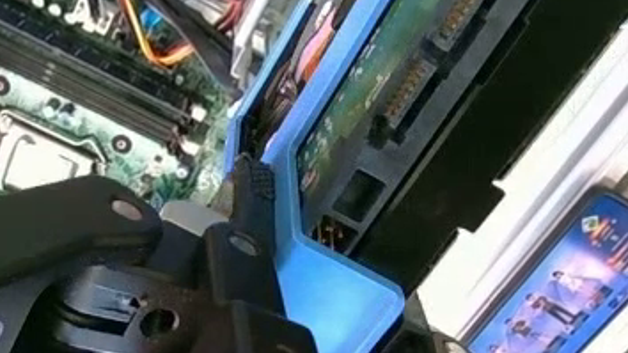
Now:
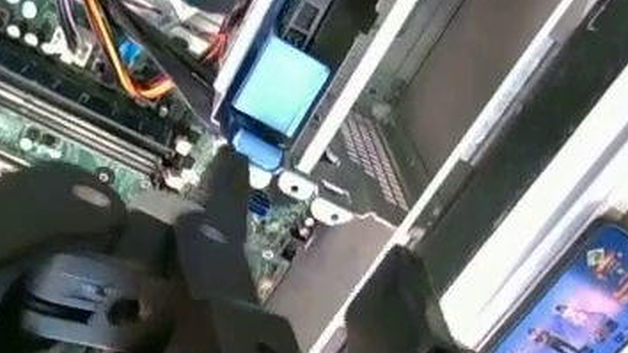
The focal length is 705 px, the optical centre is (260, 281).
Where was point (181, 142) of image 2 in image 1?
[196, 109]
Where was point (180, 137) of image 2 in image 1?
[195, 104]
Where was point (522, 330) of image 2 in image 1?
[520, 296]
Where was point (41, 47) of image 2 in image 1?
[64, 17]
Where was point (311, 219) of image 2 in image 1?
hidden
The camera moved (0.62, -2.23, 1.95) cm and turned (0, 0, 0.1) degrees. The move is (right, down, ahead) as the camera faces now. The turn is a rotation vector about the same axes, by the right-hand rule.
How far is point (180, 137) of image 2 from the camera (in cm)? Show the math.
Same point in image 1: (195, 104)
Lens distortion: small
Corrected for the turn = (195, 104) rotated by (0, 0, -0.1) degrees = (195, 104)
Shift in y = 104 - 137 = -33 px
Pixels from centre = 104 - 281 = -177 px
Depth = (focal length * move down - pixels from centre * move ahead) / shift = (705 * (-2.23) - (-177) * 1.95) / (-33) = (-1572.15 - (-345.15)) / (-33) = -1227 / (-33) = 37.2 cm
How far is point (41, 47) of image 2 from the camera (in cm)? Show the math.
Same point in image 1: (64, 17)
Lens distortion: small
Corrected for the turn = (64, 17) rotated by (0, 0, -0.1) degrees = (64, 17)
Shift in y = 17 - 47 = -30 px
Pixels from centre = 17 - 281 = -264 px
Depth = (focal length * move down - pixels from centre * move ahead) / shift = (705 * (-2.23) - (-264) * 1.95) / (-30) = (-1572.15 - (-514.8)) / (-30) = -1057.35 / (-30) = 35.2 cm
